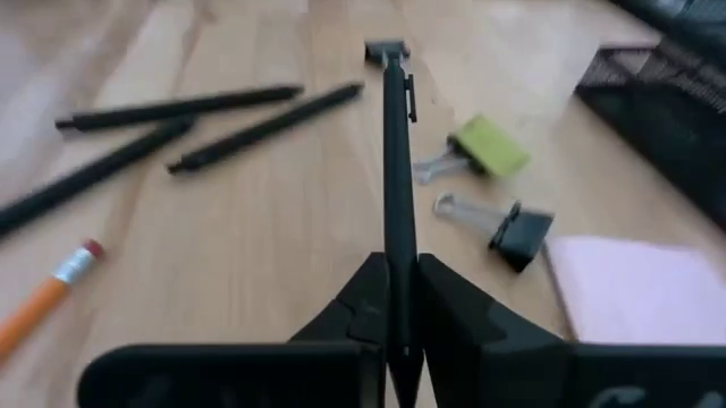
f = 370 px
please estimate depth for the spot at <6, 85>
[cm] Tell me briefly.

Roughly 23.5 centimetres from the viewpoint.

Please report the distance between the lens and the slim black pen at pixel <394, 170>. [cm] Tell me briefly.

Roughly 11.0 centimetres from the viewpoint.

What distance is there between the yellow-green binder clip at pixel <482, 147> and the slim black pen at pixel <394, 170>? [cm] Tell me briefly.

Around 11.8 centimetres, point to point.

Is it the black binder clip at pixel <511, 230> or the yellow-green binder clip at pixel <482, 147> that's farther from the camera? Tell me briefly.

The yellow-green binder clip sits farther back.

Taking the spot at <133, 215> as the closer one, how much farther is the spot at <568, 139>? [cm] Tell me briefly.

My estimate is 8.0 centimetres.

